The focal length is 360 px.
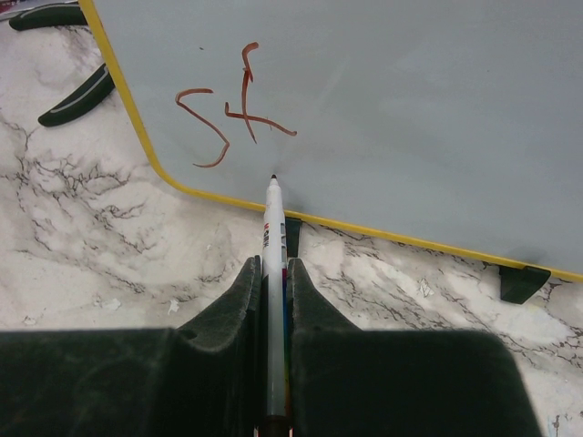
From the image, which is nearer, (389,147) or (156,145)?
(389,147)

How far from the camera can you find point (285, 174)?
0.199 meters

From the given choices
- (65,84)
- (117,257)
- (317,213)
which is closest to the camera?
(317,213)

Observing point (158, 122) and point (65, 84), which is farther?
point (65, 84)

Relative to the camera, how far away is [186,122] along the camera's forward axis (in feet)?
0.602

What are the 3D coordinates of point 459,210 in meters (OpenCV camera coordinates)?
(0.087, -0.005, 0.187)

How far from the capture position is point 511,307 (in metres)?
0.218

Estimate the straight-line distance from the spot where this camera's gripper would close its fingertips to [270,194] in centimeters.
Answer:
4.5

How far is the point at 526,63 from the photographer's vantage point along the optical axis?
0.393ft

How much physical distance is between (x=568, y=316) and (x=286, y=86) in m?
0.215

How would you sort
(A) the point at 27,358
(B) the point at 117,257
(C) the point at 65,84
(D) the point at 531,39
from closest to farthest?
(A) the point at 27,358
(D) the point at 531,39
(B) the point at 117,257
(C) the point at 65,84

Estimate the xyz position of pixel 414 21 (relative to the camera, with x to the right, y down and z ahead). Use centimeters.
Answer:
(4.0, -6.7, 11.8)

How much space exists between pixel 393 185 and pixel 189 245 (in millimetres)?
138

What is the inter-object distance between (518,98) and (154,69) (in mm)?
152

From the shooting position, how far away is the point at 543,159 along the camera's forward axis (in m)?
0.149

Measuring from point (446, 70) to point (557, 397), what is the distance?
19.5cm

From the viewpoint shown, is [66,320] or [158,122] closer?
[158,122]

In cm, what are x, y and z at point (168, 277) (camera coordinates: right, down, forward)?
(-8.3, 3.7, 23.5)

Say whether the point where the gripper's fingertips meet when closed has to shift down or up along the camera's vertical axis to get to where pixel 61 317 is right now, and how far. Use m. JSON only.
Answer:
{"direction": "down", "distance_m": 0.043}

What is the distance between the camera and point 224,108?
171 millimetres

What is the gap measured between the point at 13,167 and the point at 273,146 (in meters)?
0.220

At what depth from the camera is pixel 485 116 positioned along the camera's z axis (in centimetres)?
14.0

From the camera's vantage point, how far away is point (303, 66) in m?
0.142

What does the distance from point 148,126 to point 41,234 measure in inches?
5.08

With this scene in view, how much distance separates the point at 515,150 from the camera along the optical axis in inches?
5.86

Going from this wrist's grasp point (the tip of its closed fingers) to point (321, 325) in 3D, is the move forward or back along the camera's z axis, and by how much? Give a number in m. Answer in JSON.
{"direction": "back", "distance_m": 0.068}

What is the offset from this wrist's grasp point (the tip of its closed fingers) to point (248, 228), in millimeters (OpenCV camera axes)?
(-26, -15, 94)
